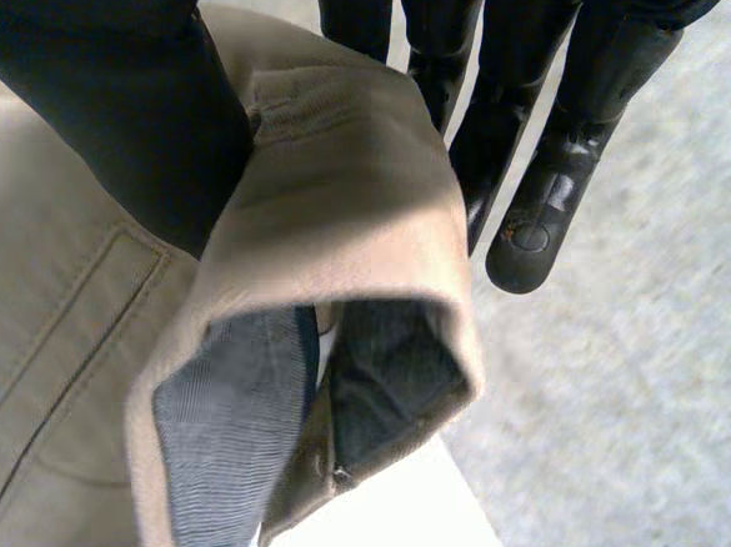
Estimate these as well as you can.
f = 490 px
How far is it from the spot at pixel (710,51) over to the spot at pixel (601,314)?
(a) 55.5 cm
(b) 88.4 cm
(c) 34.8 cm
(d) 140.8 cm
(c) 34.8 cm
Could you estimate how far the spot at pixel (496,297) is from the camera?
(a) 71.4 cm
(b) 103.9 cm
(a) 71.4 cm
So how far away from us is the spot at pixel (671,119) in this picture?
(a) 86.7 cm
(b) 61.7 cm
(b) 61.7 cm
